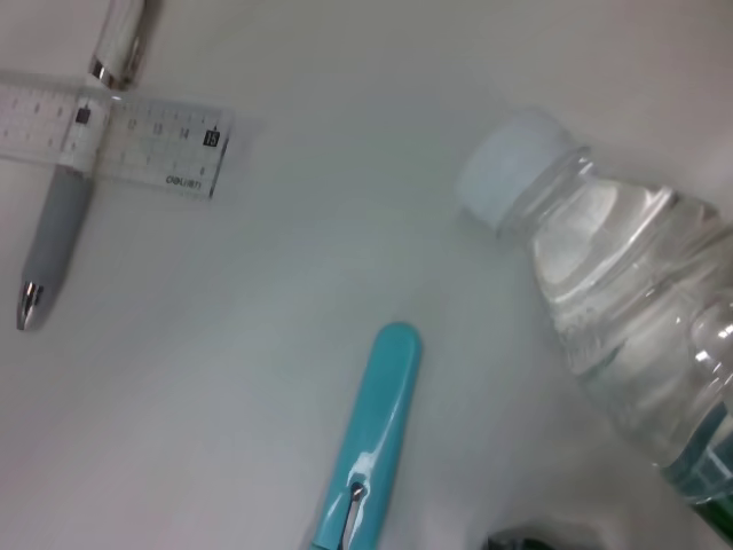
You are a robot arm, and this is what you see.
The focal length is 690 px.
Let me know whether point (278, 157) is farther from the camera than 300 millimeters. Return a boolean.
false
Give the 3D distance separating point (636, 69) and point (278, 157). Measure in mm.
114
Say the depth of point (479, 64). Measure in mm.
220
